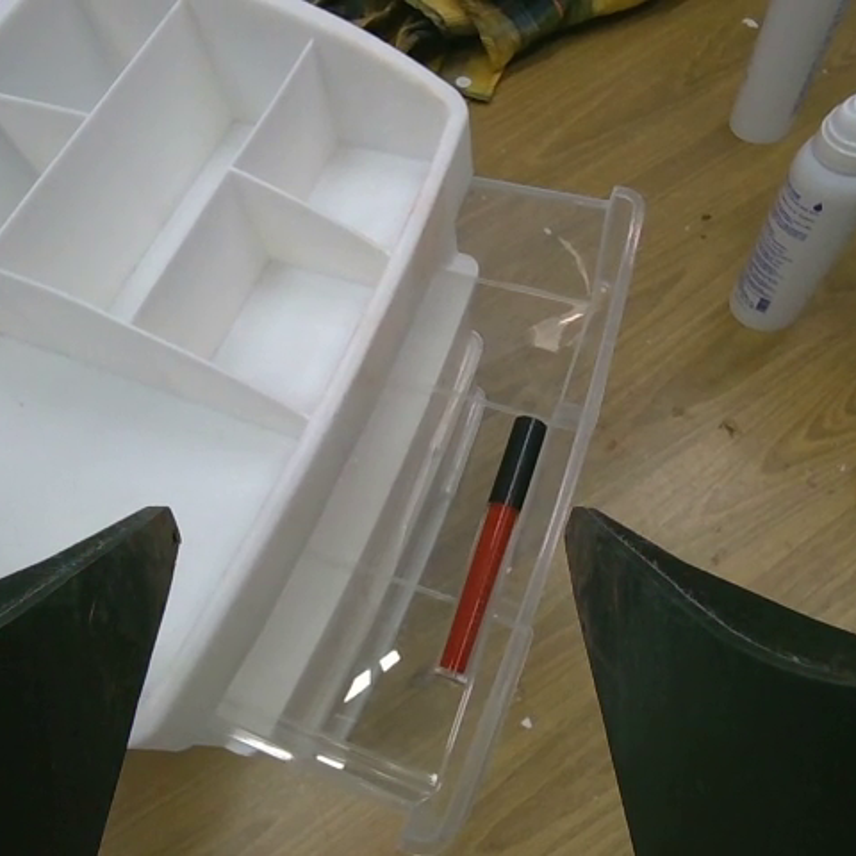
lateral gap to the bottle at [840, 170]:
22 cm to the right
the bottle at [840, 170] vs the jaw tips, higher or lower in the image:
higher
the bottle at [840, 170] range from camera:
33 cm
